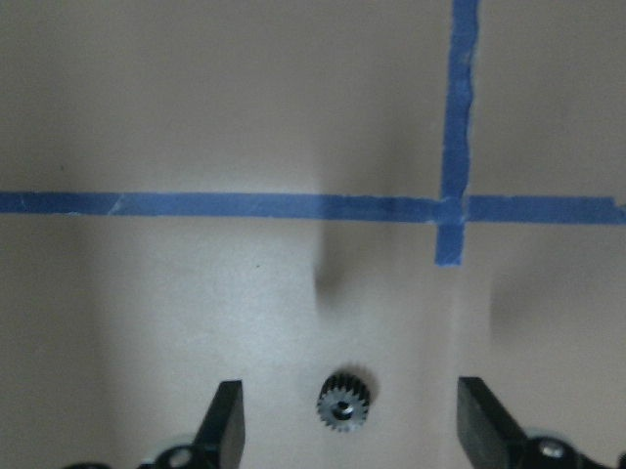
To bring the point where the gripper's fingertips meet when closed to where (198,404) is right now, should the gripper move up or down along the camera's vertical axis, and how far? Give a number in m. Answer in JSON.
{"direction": "down", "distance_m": 0.022}

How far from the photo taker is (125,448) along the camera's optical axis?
0.228 metres

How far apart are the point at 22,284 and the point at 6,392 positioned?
64mm

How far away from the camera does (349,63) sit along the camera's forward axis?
0.541 feet

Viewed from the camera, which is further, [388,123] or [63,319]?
[63,319]

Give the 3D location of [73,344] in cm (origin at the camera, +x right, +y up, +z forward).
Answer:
(-11.6, -5.3, 21.8)

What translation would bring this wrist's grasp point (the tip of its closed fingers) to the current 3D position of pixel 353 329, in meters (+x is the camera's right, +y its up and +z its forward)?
(0.004, 0.018, 0.030)

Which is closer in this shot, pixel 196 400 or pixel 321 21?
pixel 321 21

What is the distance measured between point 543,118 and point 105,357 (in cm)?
21.3

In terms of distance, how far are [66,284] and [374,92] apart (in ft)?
0.532

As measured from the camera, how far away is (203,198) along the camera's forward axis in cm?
18.8

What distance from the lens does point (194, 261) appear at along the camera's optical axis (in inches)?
7.70

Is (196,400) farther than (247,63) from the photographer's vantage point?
Yes

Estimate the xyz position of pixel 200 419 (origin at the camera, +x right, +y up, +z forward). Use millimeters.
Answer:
(-54, -88, 215)

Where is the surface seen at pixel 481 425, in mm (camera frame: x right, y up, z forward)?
(47, -54, 129)

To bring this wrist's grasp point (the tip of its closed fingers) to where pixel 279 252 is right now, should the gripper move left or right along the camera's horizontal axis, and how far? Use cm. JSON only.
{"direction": "left", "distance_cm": 2.7}

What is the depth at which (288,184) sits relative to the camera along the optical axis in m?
0.180

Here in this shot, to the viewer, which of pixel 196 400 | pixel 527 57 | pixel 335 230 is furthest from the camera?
pixel 196 400

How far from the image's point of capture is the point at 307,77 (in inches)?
6.64

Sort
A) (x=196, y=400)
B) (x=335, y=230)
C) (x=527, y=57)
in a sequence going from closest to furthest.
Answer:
1. (x=527, y=57)
2. (x=335, y=230)
3. (x=196, y=400)

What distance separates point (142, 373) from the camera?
0.215m

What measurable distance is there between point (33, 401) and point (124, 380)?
0.057m

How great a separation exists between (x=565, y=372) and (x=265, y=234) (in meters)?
0.131

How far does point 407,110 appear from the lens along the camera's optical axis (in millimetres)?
165

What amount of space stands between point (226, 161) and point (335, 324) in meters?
0.081

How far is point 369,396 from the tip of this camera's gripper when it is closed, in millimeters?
38

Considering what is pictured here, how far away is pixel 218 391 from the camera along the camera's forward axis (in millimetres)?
143
